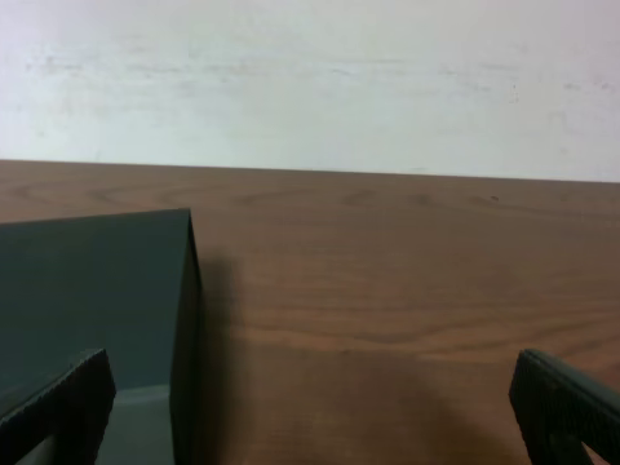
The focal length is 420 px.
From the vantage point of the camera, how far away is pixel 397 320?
349mm

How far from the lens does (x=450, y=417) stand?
10.72 inches

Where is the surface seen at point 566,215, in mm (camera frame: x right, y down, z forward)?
(313, -21, 508)

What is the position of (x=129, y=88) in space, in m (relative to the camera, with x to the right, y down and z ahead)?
(-0.250, -0.200, 0.576)

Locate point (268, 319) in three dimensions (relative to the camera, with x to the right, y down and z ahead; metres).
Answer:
(-0.035, 0.072, 0.349)

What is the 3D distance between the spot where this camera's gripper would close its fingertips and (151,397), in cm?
12.8

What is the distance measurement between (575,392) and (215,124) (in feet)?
1.893

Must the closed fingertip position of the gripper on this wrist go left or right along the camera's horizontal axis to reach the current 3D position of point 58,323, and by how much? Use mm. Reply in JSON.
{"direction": "left", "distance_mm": 138}

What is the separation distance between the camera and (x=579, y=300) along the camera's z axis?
14.69 inches

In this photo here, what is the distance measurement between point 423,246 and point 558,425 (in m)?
0.374

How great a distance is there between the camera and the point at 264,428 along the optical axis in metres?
0.265

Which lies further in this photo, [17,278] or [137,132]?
[137,132]

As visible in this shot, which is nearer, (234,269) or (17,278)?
(17,278)

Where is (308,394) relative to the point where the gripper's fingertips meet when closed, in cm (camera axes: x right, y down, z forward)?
(-0.1, 7.7, 19.2)

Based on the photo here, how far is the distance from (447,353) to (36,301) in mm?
280

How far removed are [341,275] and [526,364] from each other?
1.027 feet

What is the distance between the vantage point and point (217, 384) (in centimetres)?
29.4

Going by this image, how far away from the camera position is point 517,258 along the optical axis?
1.406 feet

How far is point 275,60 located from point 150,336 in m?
0.422

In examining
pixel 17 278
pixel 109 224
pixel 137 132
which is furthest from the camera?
pixel 137 132

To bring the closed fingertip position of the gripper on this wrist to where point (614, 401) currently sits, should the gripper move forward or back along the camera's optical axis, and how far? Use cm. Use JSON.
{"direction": "back", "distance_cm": 2.7}

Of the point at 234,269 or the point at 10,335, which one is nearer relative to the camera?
the point at 10,335

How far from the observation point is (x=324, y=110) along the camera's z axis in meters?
0.565

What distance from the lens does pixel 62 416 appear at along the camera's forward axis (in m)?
0.078

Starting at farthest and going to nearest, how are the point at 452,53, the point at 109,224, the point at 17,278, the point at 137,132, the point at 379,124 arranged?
the point at 137,132 → the point at 379,124 → the point at 452,53 → the point at 109,224 → the point at 17,278

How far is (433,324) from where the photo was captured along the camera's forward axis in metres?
0.346

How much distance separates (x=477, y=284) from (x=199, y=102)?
0.426m
